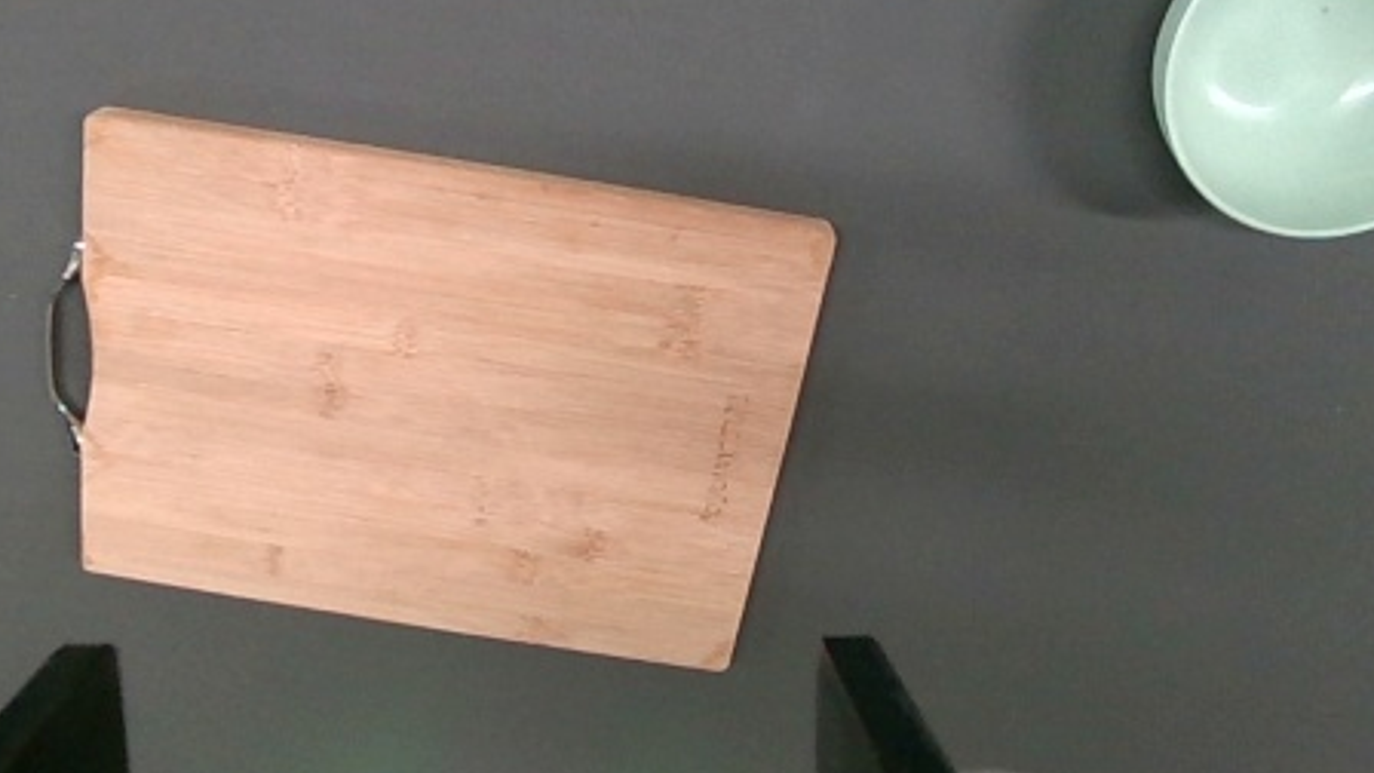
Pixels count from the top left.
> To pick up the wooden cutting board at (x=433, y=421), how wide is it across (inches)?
About 13in.
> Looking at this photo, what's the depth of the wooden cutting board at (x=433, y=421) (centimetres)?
Its depth is about 56cm.
